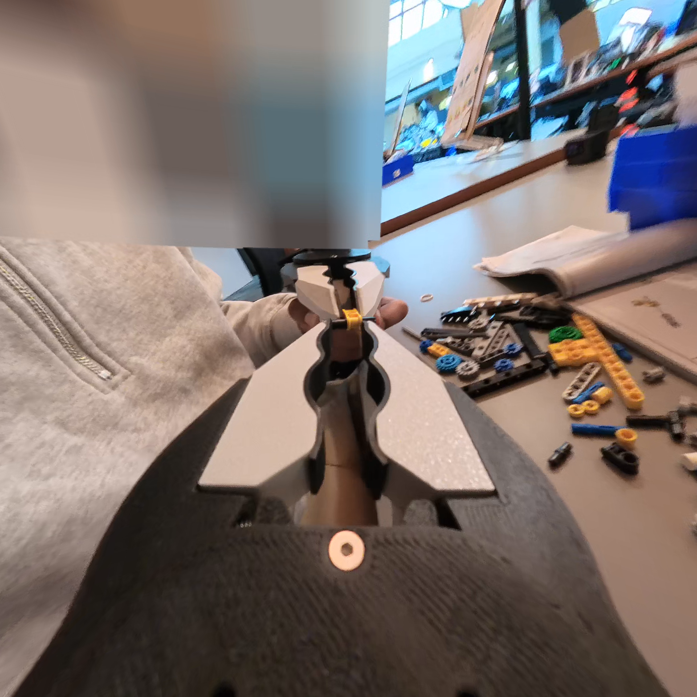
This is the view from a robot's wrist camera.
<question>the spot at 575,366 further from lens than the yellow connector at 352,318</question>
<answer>Yep.</answer>
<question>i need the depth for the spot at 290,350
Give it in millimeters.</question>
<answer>It's roughly 109 millimeters from the lens.</answer>
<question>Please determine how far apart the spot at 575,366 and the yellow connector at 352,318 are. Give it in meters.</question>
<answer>Estimated: 0.172 meters.</answer>
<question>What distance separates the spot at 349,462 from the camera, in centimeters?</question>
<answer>About 22.4 centimeters from the camera.</answer>
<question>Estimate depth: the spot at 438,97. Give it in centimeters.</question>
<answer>487.4 centimeters from the camera.</answer>
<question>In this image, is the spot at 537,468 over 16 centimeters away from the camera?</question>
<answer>Nope.</answer>
